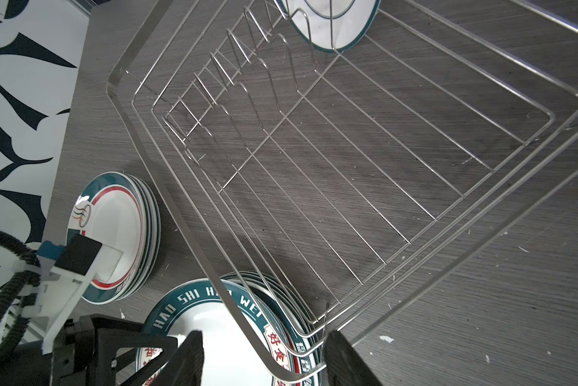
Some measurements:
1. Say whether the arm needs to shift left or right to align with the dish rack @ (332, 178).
Going by the photo, right.
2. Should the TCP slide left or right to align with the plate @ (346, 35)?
Right, that's it.
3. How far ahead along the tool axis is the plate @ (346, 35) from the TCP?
Around 235 millimetres to go.
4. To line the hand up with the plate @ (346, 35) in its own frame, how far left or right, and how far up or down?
It's 88 millimetres to the right and 131 millimetres up in the gripper's frame.
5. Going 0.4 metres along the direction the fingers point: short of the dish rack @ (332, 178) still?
Nope
